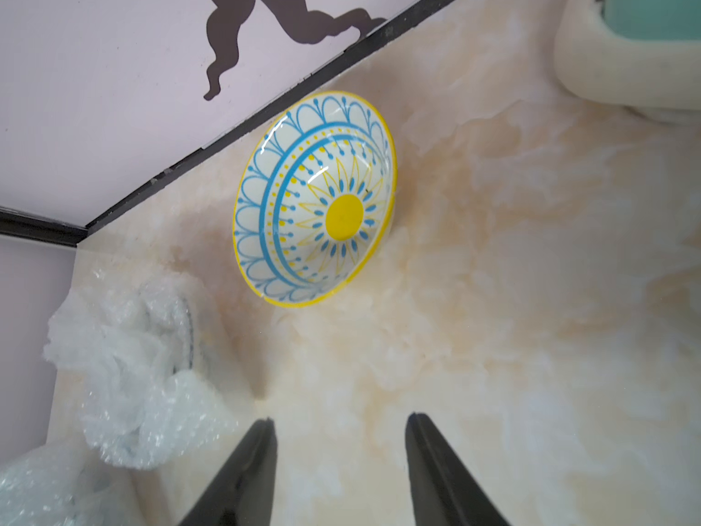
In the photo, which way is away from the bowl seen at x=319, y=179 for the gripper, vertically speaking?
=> Down.
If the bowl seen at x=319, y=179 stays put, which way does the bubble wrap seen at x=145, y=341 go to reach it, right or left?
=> Right.
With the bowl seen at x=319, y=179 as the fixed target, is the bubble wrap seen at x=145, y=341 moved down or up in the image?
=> Up.
